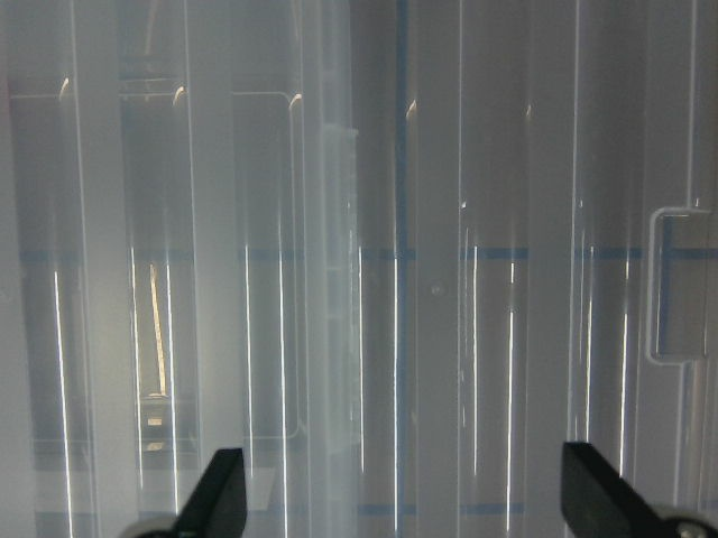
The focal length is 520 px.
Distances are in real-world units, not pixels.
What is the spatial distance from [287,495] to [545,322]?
11.31 inches

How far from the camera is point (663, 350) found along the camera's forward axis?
0.480m

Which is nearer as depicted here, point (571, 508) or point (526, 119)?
point (571, 508)

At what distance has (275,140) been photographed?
1.508 ft

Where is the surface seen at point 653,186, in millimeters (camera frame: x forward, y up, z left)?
(468, 74, -263)

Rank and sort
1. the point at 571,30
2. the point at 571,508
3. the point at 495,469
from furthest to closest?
the point at 495,469, the point at 571,30, the point at 571,508

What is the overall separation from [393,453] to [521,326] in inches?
6.53

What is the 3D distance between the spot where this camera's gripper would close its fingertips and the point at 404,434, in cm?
33.7

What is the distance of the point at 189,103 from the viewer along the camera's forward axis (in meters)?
0.456

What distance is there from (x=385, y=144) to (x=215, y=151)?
149mm

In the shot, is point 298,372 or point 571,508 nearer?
point 571,508

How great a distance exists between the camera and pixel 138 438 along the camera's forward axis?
1.570 ft

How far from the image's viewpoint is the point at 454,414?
1.580 feet

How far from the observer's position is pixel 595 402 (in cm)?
48.3

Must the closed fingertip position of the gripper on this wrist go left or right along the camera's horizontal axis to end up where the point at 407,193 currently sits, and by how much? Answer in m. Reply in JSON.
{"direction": "right", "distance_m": 0.030}

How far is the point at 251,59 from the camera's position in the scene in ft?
1.489

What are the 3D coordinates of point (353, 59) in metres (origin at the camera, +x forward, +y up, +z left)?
(0.455, 0.183, 0.006)

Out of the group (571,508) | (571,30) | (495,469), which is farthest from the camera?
(495,469)

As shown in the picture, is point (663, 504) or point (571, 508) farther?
point (663, 504)

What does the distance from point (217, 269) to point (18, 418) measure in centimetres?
22.8

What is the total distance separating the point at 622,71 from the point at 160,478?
1.823 ft

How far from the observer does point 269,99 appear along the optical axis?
45.7 cm

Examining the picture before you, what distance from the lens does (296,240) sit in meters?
0.467

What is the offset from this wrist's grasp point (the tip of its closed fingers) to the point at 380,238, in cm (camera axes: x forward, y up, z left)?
(30.8, 8.5, -0.6)

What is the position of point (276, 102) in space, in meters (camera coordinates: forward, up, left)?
(0.457, 0.146, 0.074)

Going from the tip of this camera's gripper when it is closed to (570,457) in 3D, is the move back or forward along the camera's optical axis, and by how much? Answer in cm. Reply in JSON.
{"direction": "back", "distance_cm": 2.1}

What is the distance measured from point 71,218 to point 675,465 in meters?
0.600
